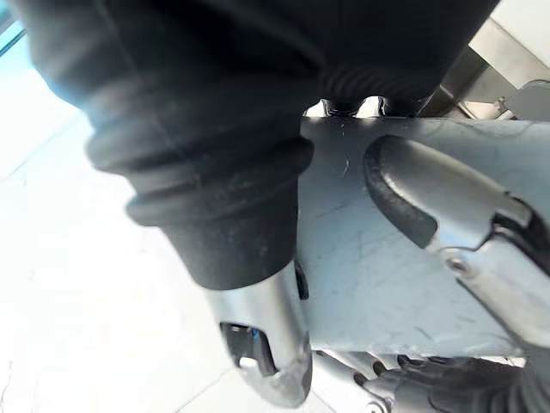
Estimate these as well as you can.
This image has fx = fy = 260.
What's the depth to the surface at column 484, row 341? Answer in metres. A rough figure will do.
0.08 m
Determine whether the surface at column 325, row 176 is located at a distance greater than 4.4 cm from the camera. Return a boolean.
true
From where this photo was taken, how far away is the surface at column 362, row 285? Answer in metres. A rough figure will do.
0.08 m
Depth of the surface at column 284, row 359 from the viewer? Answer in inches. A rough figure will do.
3 in
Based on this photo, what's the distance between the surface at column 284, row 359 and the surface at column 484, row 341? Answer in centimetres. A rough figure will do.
6 cm
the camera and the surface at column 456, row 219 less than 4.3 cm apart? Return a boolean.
false
